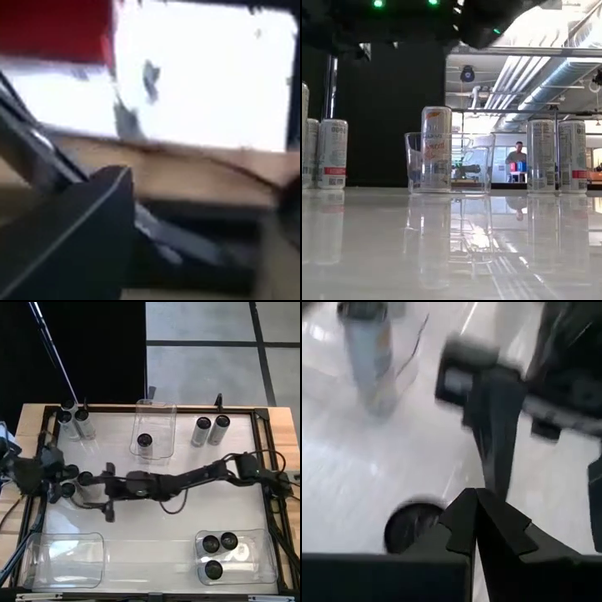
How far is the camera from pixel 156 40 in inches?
86.08

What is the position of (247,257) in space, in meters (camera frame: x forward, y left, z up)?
(0.375, -0.061, -0.065)

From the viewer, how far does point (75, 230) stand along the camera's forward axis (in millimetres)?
83

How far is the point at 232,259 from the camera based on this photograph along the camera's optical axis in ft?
1.224

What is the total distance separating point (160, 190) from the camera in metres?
0.460

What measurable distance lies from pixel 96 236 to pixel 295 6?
2.564ft

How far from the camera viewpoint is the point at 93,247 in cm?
9.0

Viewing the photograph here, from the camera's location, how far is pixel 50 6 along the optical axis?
211.8cm

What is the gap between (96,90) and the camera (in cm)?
208.0

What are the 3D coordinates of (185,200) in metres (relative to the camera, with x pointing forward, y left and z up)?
(0.435, -0.026, -0.034)

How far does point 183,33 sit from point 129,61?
0.707ft

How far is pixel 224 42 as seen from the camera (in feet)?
6.873

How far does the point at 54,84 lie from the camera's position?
83.22 inches

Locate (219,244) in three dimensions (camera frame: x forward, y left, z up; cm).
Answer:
(38.5, -4.4, -5.8)
